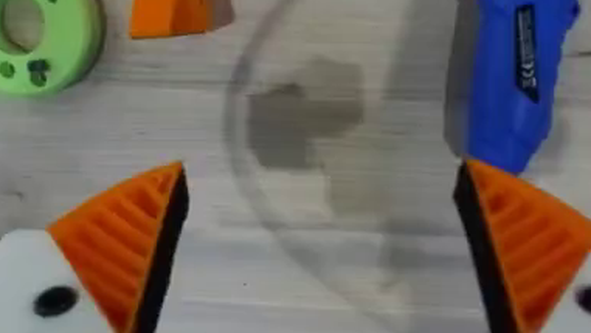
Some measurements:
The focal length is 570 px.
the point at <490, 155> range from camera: 311 millimeters
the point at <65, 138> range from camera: 370 millimeters
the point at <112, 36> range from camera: 351 millimeters
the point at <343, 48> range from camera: 342 millimeters
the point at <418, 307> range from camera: 383 millimeters
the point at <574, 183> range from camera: 352 millimeters
